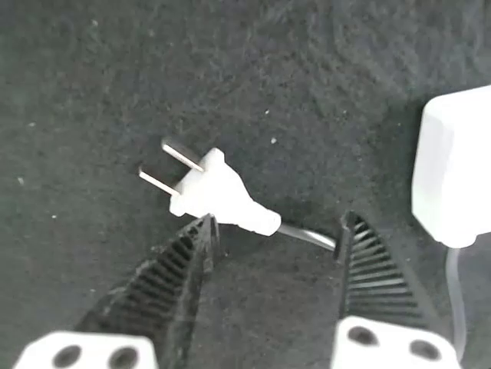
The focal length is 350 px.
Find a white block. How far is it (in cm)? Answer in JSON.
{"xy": [453, 164], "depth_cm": 11.0}
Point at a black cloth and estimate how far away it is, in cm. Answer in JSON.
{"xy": [92, 76], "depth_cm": 9.7}
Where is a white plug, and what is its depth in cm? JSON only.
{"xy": [211, 193], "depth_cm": 11.4}
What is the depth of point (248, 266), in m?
0.142
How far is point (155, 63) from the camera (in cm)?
9.7
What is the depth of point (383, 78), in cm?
11.0
